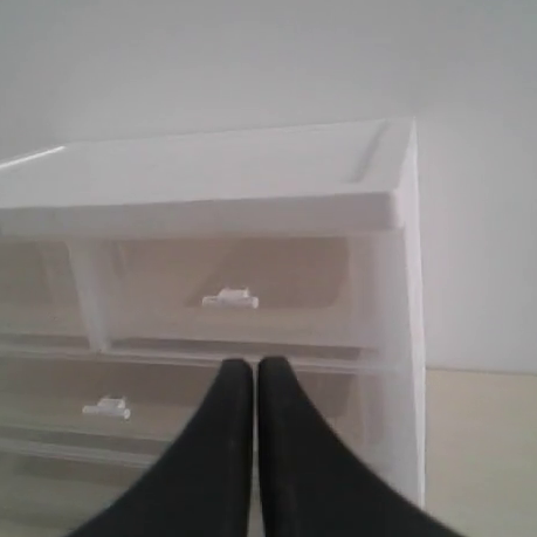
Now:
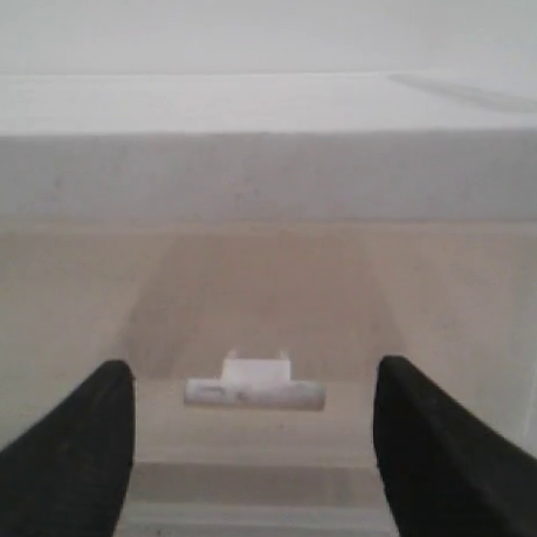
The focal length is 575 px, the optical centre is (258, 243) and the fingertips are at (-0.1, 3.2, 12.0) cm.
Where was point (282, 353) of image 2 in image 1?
[245, 286]
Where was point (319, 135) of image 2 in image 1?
[237, 197]
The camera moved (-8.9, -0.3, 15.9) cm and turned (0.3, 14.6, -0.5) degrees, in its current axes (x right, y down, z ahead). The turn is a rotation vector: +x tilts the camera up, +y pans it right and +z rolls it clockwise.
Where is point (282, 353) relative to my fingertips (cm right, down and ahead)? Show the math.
In image 1: (245, 286)
Lens distortion: small
Corrected for the turn = (245, 286) rotated by (-0.3, -14.6, 0.5) degrees = (94, 290)
Shift in x = 94 - 282 = -188 px
Pixels from centre = 94 - 258 = -164 px
Depth = (focal length · move right - pixels from centre · move ahead) / shift = (575 · (-8.9) - (-164) · 15.9) / (-188) = (-5117.5 - (-2607.6)) / (-188) = -2509.9 / (-188) = 13.4 cm
Right of the camera = (x - centre x) · depth / focal length = (282 - 258) · 13.4 / 575 = 0.6 cm
Down from the camera = (y - centre y) · depth / focal length = (353 - 243) · 13.4 / 575 = 2.6 cm
From the fingertips = (right, down, depth) - fingertips = (0.6, 2.6, 13.4) - (-0.1, 3.2, 12.0) = (0.7, -0.6, 1.4) cm
Would closing now pinch that exact spot? no
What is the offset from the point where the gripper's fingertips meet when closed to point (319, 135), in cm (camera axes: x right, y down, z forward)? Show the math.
In image 1: (237, 197)
Lens distortion: small
Corrected for the turn = (237, 197) rotated by (-0.3, -14.6, 0.5) degrees = (86, 197)
Shift in x = 86 - 319 = -233 px
Pixels from centre = 86 - 258 = -172 px
Depth = (focal length · move right - pixels from centre · move ahead) / shift = (575 · (-8.9) - (-172) · 15.9) / (-233) = (-5117.5 - (-2734.8)) / (-233) = -2382.7 / (-233) = 10.2 cm
Right of the camera = (x - centre x) · depth / focal length = (319 - 258) · 10.2 / 575 = 1.1 cm
Down from the camera = (y - centre y) · depth / focal length = (135 - 243) · 10.2 / 575 = -1.9 cm
From the fingertips = (right, down, depth) - fingertips = (1.1, -1.9, 10.2) - (-0.1, 3.2, 12.0) = (1.2, -5.1, -1.8) cm
Would closing now pinch that exact spot? no
